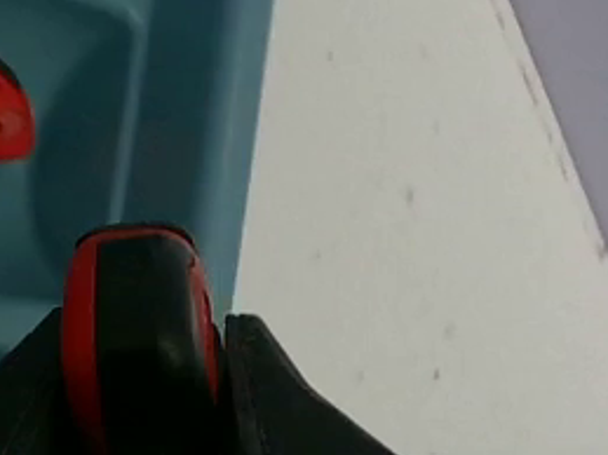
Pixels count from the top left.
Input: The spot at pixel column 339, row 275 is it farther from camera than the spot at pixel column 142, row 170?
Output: yep
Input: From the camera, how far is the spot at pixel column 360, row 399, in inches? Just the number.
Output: 19.9
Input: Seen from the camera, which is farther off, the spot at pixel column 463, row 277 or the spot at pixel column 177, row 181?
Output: spot at pixel column 463, row 277
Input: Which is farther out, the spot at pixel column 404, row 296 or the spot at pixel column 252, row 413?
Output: spot at pixel column 404, row 296
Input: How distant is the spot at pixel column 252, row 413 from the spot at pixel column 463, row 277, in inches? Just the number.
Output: 19.4
